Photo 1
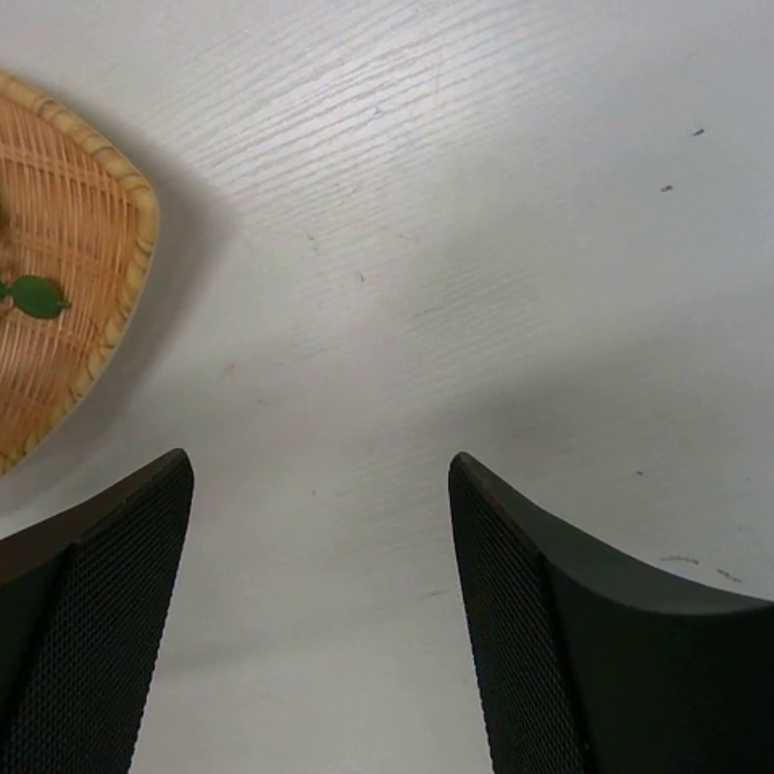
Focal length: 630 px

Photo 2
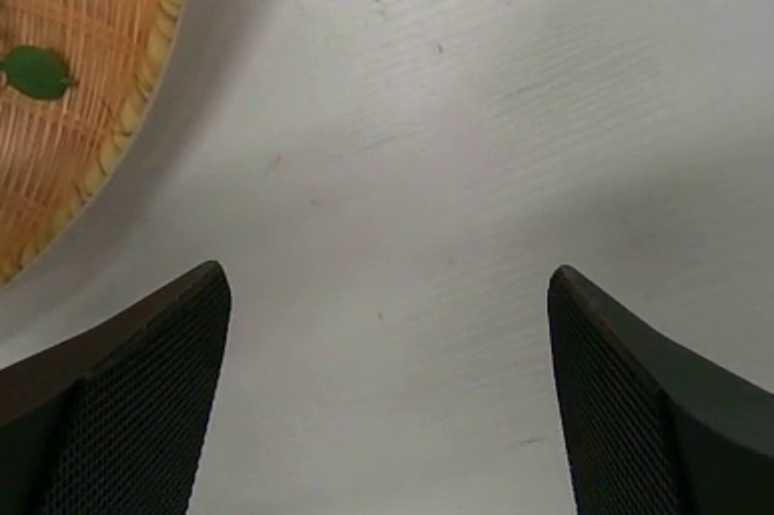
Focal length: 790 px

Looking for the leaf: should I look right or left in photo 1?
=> Left.
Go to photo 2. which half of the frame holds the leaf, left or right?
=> Left.
